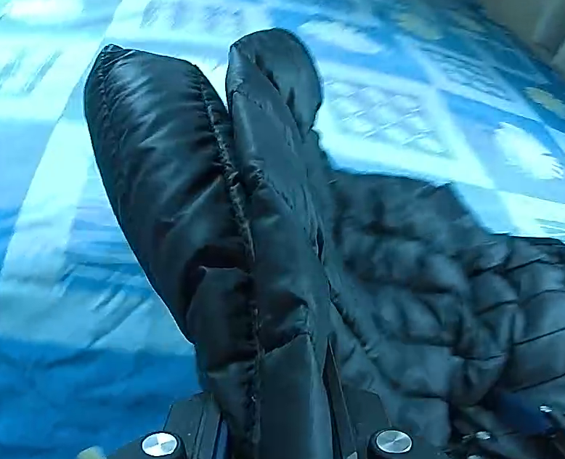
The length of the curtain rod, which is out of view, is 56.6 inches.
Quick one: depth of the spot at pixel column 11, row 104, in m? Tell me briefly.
It's roughly 0.383 metres from the lens.
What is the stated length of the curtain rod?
The stated length of the curtain rod is 56.6 inches.
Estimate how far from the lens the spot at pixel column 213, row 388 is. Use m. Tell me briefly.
That's 0.096 metres.
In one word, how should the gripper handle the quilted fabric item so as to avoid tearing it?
Gently
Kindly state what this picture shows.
The picture shows a gripper holding part of a dark quilted garment above a blue and white patterned cloth.
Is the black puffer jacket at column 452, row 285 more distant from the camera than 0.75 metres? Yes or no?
No.
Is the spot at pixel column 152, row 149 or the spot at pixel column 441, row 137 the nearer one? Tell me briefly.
That's the spot at pixel column 152, row 149.
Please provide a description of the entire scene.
A dark, quilted puffer garment with a shiny surface is held up in part by a gripper at the bottom of the view, while the rest of it lies crumpled to the right. Beneath it is a blue and white patterned fabric surface with pale printed motifs. The whole image has a bluish tint.
